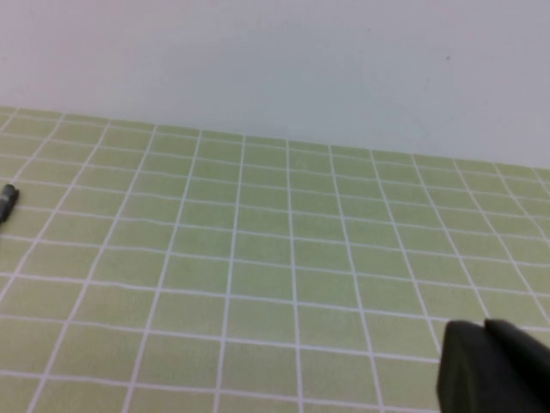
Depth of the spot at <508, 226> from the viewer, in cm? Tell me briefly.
Looks like 48.7 cm.
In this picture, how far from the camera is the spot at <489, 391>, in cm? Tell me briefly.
The camera is 8.4 cm from the spot at <489, 391>.
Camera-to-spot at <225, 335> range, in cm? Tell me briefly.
The camera is 32.8 cm from the spot at <225, 335>.
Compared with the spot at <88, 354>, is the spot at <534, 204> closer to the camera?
No.
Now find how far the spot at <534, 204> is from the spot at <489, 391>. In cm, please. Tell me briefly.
Estimated: 50.4 cm.
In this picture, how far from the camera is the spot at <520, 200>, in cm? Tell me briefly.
About 53.1 cm from the camera.
